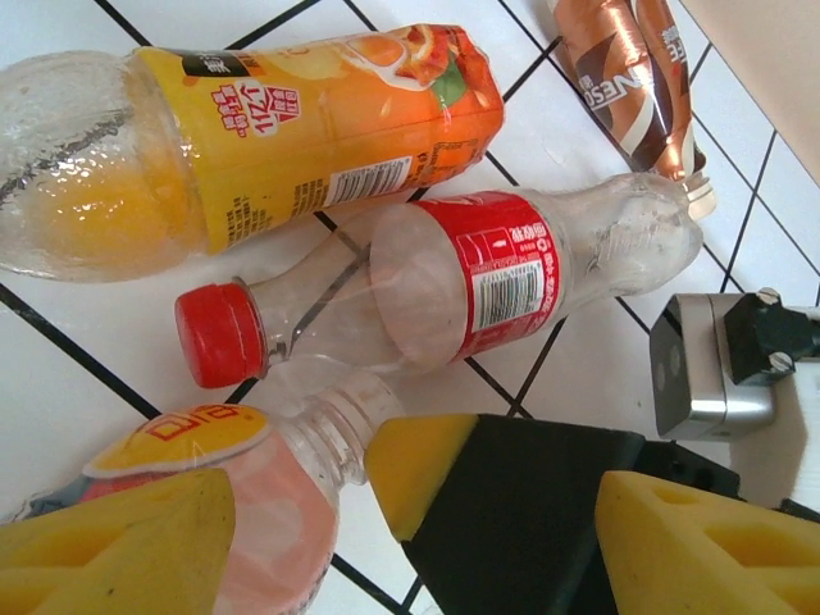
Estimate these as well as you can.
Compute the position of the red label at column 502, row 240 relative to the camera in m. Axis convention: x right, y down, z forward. 0.033, -0.024, 0.176
